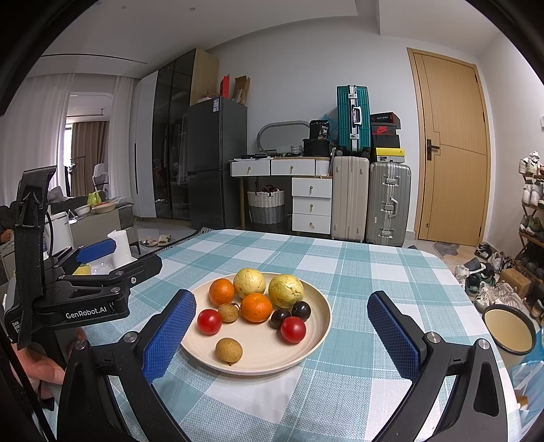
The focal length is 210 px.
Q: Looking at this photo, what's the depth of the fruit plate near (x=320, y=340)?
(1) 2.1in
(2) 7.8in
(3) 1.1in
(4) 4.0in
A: 2
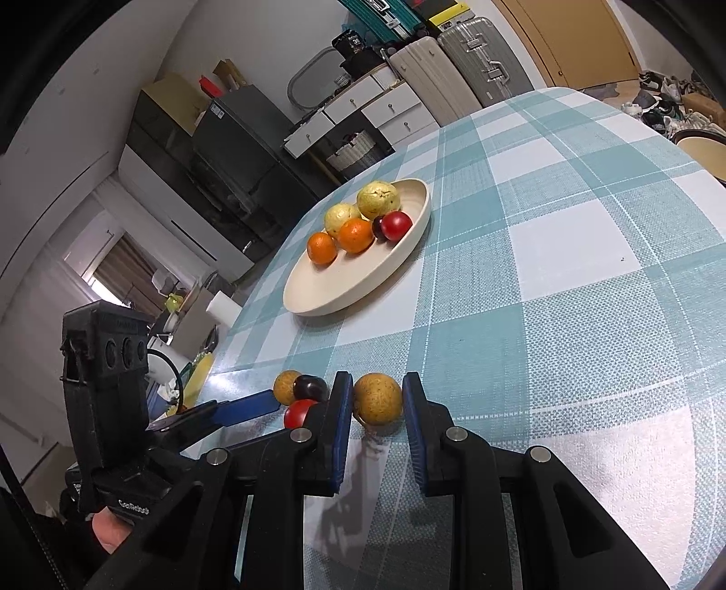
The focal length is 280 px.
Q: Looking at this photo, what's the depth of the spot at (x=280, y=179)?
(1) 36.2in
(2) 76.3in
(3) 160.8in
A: 2
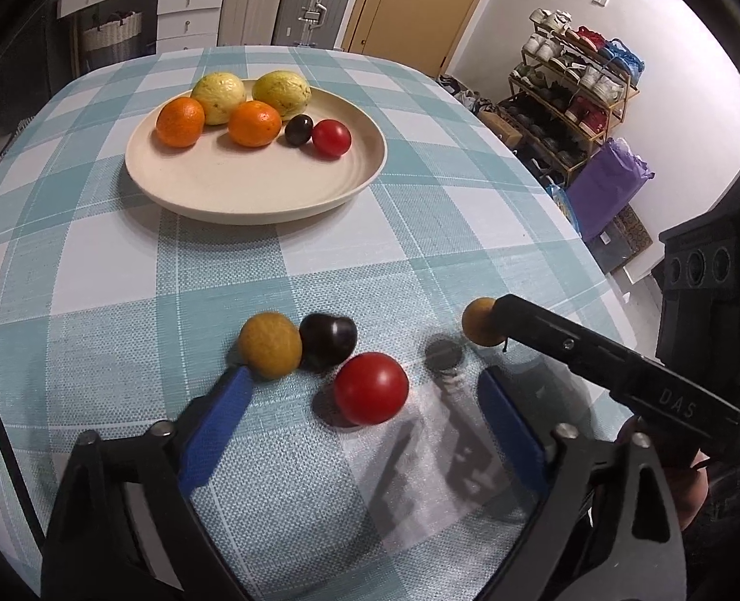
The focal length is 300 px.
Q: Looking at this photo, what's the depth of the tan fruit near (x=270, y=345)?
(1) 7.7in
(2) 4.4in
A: 2
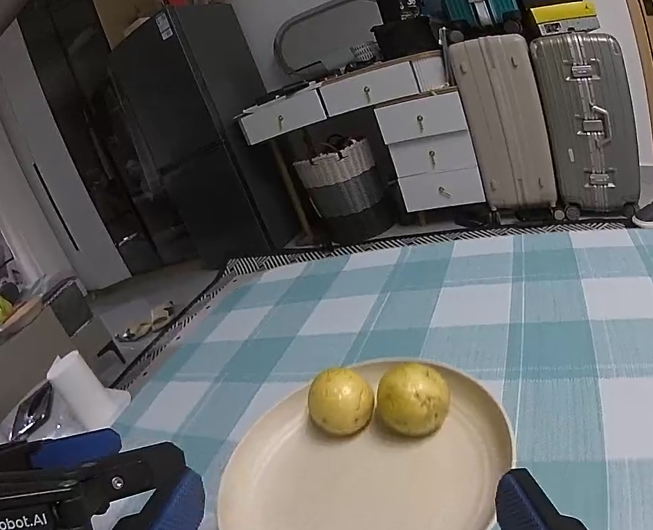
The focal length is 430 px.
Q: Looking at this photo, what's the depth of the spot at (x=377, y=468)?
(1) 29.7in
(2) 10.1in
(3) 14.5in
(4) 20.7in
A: 2
